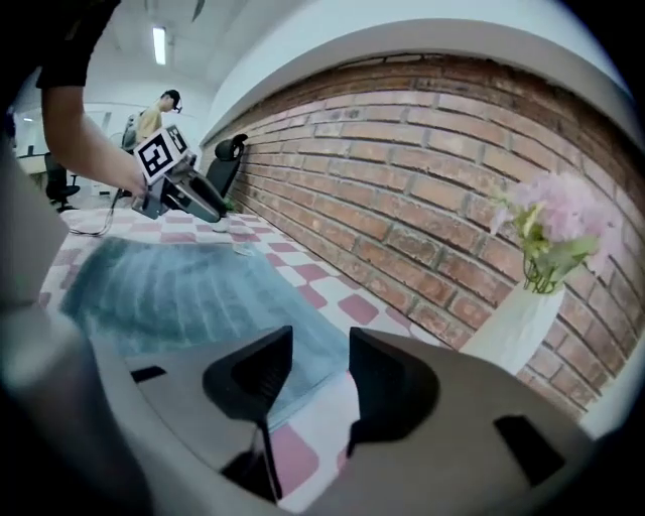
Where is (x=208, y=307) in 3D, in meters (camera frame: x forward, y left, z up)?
(0.166, 0.152, -0.071)

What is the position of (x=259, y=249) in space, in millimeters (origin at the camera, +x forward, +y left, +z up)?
(375, 166, 13)

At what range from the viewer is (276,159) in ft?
1.955

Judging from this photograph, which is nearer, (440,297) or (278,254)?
(440,297)

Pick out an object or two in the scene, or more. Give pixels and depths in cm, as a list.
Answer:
- towel [191, 292]: 17.4 cm

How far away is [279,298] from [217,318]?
0.101 metres

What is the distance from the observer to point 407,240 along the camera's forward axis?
0.988 feet

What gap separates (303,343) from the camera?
0.178m

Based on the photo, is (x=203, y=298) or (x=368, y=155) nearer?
(x=203, y=298)

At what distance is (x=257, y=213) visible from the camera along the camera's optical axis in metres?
0.705

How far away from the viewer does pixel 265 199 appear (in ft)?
2.144

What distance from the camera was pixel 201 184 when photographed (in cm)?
24.6

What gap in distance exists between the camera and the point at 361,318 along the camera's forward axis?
25.9 centimetres

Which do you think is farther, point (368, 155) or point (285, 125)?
point (285, 125)

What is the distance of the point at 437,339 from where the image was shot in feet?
0.839

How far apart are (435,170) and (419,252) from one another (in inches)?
6.96

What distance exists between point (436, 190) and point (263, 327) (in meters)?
0.388

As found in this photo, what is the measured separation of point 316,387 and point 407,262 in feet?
0.932
